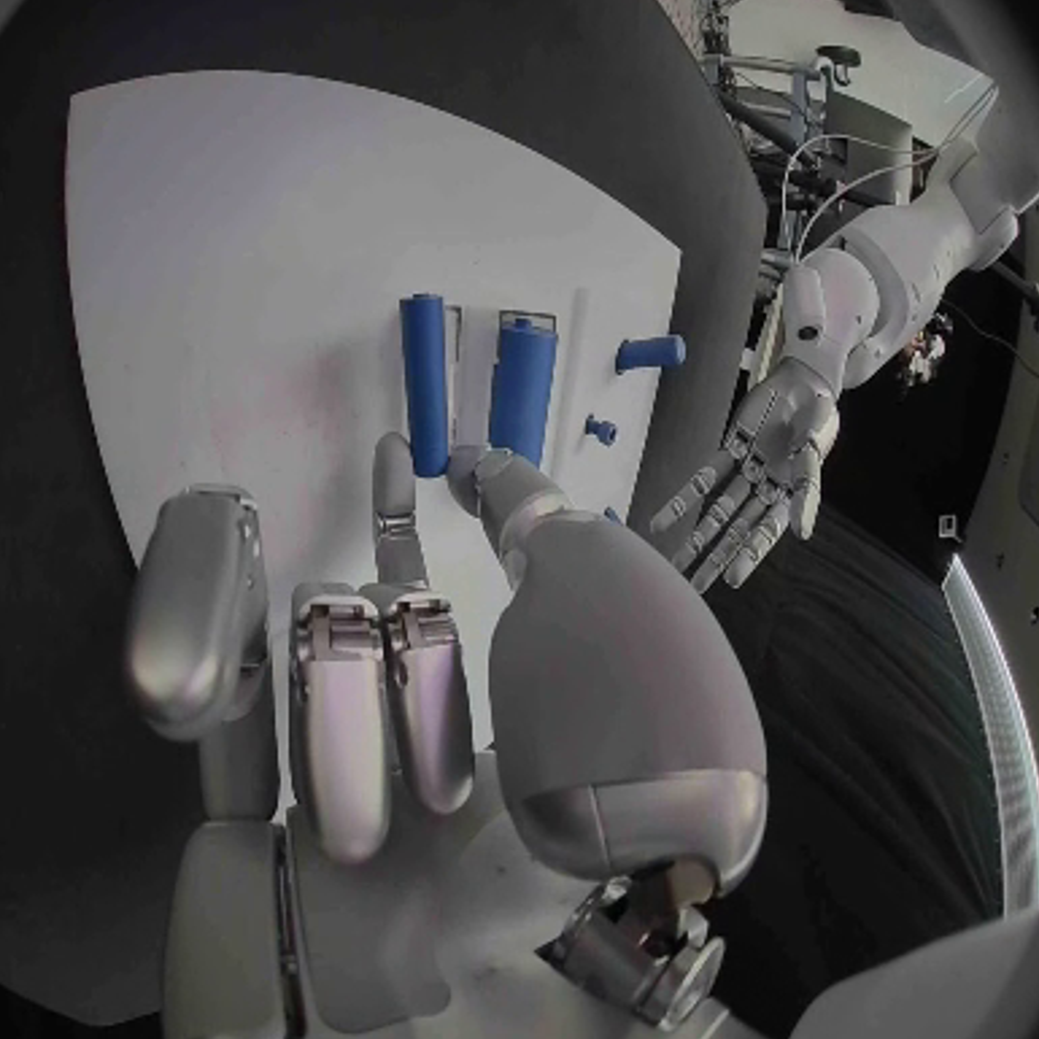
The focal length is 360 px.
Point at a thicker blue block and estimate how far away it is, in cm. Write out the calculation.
Pixel: (524, 387)
Opposite edges: (491, 385), (550, 391)
Span in the image = √((550 − 491)² + (391 − 385)²) = 59 px
True span ≈ 2.6 cm
Depth = focal length × true span / span in the image = 360 × 2.6 / 59 = 15.9 cm
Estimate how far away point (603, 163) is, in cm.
16.5
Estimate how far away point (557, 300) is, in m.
0.179
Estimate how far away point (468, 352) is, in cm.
14.2
